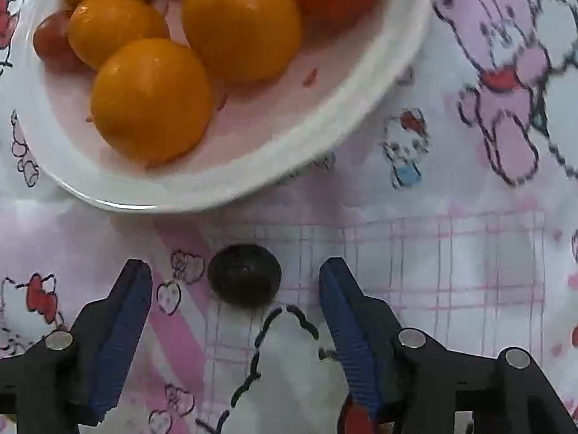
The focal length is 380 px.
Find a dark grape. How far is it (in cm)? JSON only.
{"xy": [244, 274], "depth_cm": 12.2}
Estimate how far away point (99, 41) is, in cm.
13.2
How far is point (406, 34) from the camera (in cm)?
9.5
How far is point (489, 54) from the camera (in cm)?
9.6
